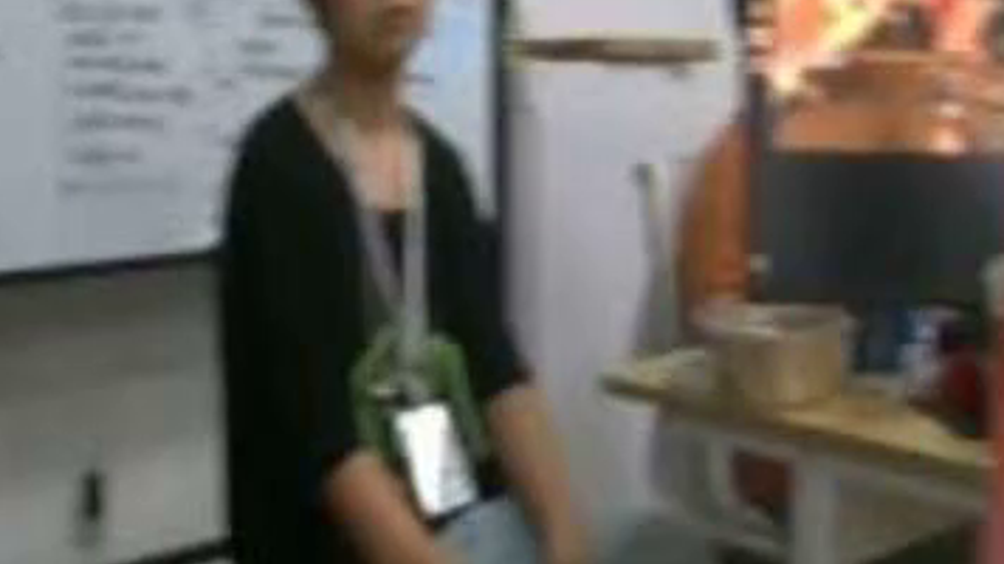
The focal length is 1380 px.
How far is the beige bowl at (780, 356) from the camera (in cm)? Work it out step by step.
Actual size ≈ 15.4 cm
Endpoints: (714, 356), (850, 356)
Size in the image = 850 - 714 = 136 px
Distance = focal length × actual size / size in the image = 1380 × 15.4 / 136 = 156.3 cm
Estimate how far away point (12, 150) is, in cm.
230.3
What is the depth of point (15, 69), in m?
2.285
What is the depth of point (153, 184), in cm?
248.6
